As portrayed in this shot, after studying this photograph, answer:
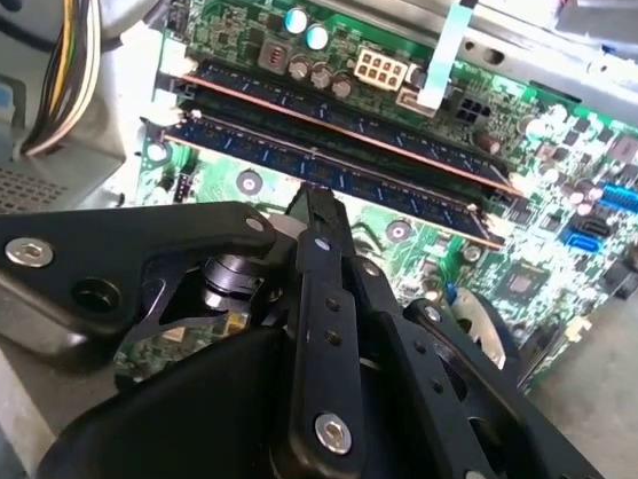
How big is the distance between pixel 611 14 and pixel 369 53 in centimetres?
8.2

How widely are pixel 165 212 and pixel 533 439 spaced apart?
8.6 cm

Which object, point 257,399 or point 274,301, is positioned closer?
point 257,399

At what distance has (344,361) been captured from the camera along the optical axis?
3.09 inches

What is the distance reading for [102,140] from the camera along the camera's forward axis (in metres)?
0.207

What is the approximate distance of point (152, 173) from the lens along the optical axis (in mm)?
205

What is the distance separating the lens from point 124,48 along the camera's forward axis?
186 millimetres

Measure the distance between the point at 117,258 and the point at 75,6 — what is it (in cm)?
14.8

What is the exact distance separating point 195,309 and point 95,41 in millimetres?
139

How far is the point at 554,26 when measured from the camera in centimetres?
18.9

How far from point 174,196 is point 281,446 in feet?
0.553

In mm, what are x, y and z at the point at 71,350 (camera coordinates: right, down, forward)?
(-35, 16, 63)

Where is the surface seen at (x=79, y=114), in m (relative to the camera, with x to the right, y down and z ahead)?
(-0.100, -0.052, 0.183)

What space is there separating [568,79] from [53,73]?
0.716 feet

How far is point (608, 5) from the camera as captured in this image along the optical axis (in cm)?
15.6

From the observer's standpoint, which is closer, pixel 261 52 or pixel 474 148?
pixel 261 52

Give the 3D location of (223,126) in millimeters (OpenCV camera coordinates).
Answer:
(-39, -46, 182)

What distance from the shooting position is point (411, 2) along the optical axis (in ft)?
0.604

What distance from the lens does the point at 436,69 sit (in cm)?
16.6

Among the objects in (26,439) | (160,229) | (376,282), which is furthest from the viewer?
(376,282)

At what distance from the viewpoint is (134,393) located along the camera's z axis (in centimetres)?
6.3

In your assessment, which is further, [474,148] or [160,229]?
[474,148]

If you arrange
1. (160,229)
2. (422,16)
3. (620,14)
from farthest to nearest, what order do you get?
1. (422,16)
2. (620,14)
3. (160,229)
